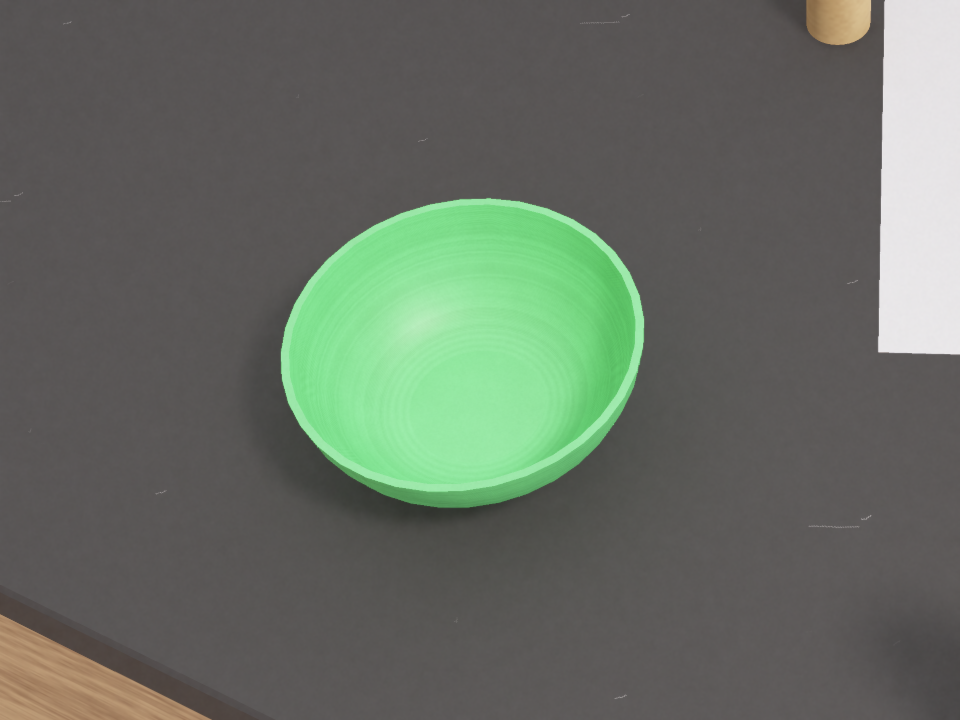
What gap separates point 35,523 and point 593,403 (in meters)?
0.217

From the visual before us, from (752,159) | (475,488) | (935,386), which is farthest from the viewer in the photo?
(752,159)

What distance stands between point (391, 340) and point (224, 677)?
0.148 metres

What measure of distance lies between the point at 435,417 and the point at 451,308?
4.8cm

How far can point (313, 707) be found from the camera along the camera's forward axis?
656mm

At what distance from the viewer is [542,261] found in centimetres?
72.7

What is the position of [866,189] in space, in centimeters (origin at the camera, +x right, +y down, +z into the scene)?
(15.5, -6.9, 76.1)

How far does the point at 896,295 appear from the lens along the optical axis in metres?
0.727

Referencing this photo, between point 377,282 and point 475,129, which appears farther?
point 475,129

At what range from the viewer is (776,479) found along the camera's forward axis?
2.249 ft

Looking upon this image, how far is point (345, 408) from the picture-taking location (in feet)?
2.335

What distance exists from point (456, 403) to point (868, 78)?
23.2 cm

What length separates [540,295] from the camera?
28.78 inches

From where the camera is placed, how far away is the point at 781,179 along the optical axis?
0.771m

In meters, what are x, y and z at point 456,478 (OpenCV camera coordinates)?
(-0.009, 0.044, 0.699)

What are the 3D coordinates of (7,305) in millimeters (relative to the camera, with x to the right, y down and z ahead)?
(-197, -23, 788)

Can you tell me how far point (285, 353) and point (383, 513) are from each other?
70 millimetres

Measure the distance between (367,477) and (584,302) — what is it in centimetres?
12.0

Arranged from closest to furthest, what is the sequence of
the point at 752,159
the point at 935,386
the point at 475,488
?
the point at 475,488 → the point at 935,386 → the point at 752,159

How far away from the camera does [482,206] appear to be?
2.368ft

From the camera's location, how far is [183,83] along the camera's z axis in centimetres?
85.4

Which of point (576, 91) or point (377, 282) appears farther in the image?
point (576, 91)

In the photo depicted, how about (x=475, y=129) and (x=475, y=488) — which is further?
(x=475, y=129)
